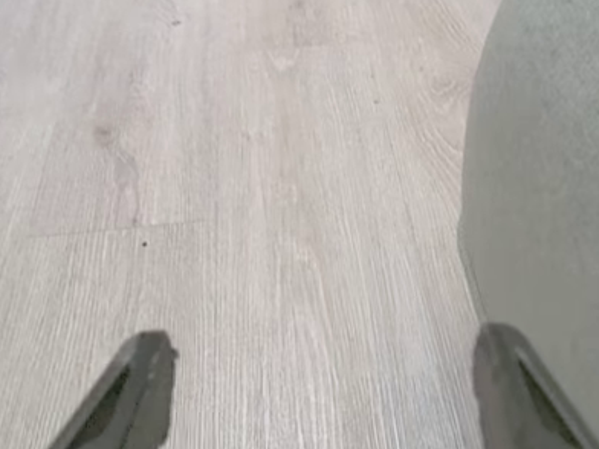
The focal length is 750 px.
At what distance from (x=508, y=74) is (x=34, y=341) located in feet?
1.512

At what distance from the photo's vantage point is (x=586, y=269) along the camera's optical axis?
302 millimetres

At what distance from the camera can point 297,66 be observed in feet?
3.093

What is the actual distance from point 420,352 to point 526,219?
0.863ft

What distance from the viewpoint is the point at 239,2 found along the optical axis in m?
1.082

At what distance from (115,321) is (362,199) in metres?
0.262

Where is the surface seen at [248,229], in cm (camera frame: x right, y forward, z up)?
(-4.8, 73.4, -0.7)

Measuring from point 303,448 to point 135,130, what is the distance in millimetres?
458

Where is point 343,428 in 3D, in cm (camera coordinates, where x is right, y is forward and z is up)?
(3.3, 56.5, -15.3)

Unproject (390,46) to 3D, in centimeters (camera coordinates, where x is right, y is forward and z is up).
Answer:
(11.6, 96.4, 22.3)

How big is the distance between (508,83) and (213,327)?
13.93 inches

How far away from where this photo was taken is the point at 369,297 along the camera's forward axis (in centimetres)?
65.7

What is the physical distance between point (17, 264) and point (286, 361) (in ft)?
0.942

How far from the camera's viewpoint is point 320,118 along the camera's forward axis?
858 mm

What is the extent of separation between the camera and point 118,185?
2.631ft

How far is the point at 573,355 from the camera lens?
0.313m

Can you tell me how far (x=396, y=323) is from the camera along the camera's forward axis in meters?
0.633

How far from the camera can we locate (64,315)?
67.4 cm
